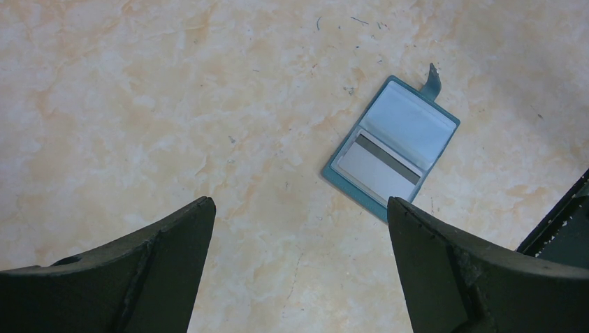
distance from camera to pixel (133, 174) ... 33.5cm
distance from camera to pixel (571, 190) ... 36.0cm
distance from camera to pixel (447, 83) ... 37.8cm
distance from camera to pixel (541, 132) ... 37.2cm
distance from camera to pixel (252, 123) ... 35.4cm
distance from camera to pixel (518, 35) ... 39.9cm
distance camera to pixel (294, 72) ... 36.9cm
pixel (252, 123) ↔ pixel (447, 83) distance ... 25.1cm
